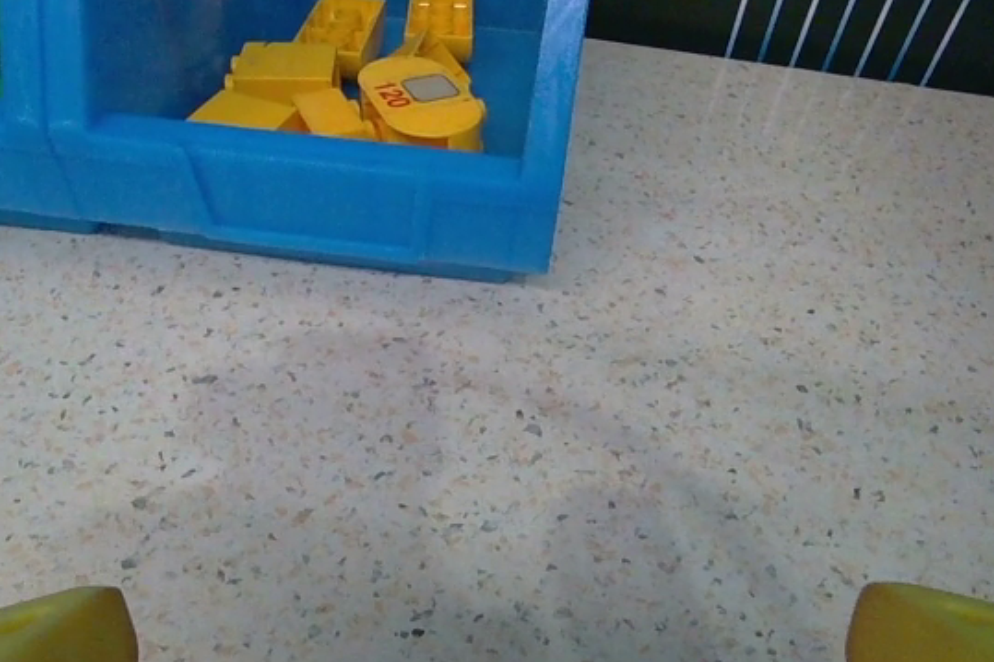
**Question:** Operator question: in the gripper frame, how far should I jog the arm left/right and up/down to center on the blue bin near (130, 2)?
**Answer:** 0.113 m left / 0.072 m up

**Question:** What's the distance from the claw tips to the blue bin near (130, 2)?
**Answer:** 0.227 m

